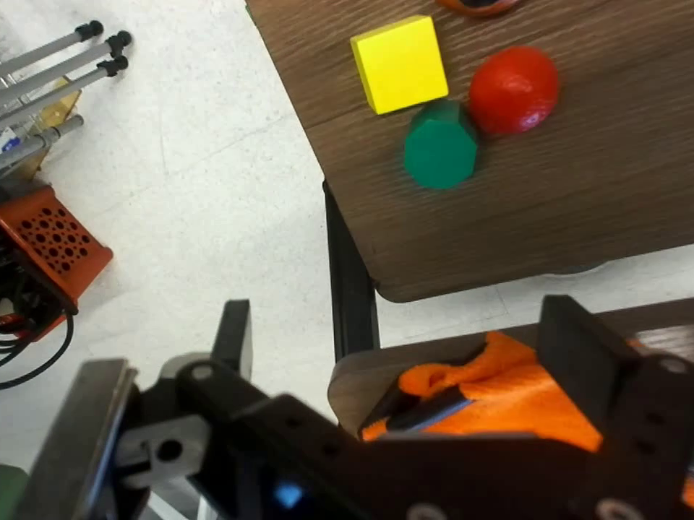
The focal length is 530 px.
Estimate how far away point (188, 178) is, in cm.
119.9
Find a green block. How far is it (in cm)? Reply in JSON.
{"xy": [442, 145], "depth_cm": 27.8}
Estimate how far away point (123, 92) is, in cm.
113.8
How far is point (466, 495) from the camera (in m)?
0.079
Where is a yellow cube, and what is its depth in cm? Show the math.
Location: (397, 51)
Opposite edges: (360, 75), (439, 53)
Size in the image = √((439 − 360)² + (75 − 53)²) = 82 px
True size ≈ 4.2 cm
Depth = focal length × true size ÷ size in the image = 530 × 4.2 ÷ 82 = 27.1 cm
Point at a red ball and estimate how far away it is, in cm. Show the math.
Location: (515, 80)
Opposite edges: (513, 47), (513, 133)
Size in the image = 133 − 47 = 86 px
True size ≈ 4.2 cm
Depth = focal length × true size ÷ size in the image = 530 × 4.2 ÷ 86 = 25.9 cm
